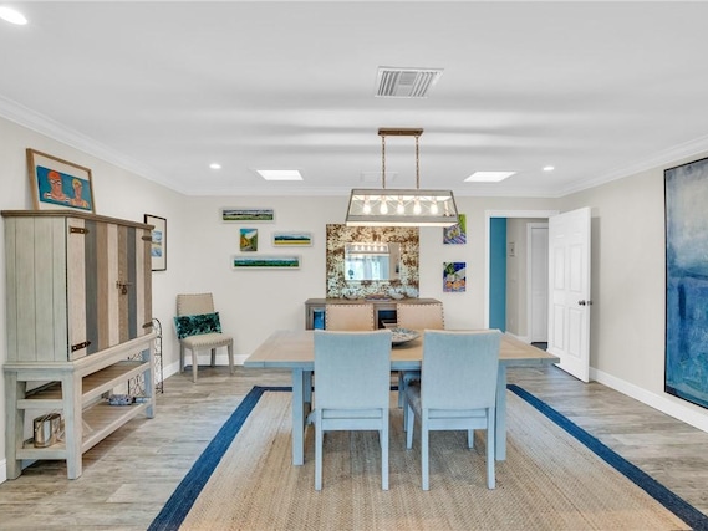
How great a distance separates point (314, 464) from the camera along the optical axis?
2.79m

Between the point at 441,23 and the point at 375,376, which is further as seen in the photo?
the point at 375,376

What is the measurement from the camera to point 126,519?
2.19 m

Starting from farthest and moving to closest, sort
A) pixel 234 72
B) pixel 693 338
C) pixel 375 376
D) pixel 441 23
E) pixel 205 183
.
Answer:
1. pixel 205 183
2. pixel 693 338
3. pixel 375 376
4. pixel 234 72
5. pixel 441 23

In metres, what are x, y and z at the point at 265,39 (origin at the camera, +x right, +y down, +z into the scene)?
(-0.39, -0.99, 1.78)

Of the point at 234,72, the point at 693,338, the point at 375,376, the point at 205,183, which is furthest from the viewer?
the point at 205,183

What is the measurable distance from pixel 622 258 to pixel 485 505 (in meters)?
3.13

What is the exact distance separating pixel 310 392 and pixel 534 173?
3.31 metres

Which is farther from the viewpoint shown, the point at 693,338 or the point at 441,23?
the point at 693,338

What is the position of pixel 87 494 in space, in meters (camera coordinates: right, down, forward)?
(-1.58, 1.35, 2.42)

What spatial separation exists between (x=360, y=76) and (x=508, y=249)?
5665 millimetres

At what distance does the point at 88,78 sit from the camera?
7.19ft

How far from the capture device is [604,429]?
10.9 feet

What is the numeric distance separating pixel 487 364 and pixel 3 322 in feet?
9.72

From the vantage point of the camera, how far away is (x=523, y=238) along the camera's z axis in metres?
6.61

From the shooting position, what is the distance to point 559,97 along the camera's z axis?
2.38 metres

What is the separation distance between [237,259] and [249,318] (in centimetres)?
80

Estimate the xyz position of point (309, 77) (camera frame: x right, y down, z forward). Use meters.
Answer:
(-0.24, -0.99, 2.15)

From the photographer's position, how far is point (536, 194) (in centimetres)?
548

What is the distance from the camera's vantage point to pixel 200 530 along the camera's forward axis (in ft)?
6.88

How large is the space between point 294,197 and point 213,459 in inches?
133

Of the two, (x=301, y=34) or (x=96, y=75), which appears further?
(x=96, y=75)

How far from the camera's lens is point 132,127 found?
2.97m
